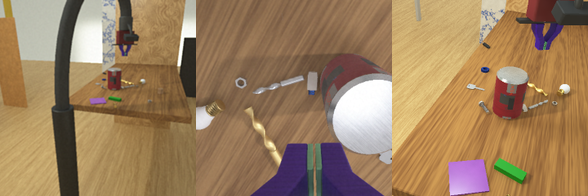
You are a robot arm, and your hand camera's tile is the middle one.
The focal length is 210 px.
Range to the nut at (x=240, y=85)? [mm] 271mm
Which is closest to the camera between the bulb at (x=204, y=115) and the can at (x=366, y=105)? the can
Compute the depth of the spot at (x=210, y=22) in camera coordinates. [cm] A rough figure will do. 25cm
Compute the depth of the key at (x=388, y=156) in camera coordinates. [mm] 296mm
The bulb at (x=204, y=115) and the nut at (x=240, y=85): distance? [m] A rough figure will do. 0.06m
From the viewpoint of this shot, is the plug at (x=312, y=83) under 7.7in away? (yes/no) no
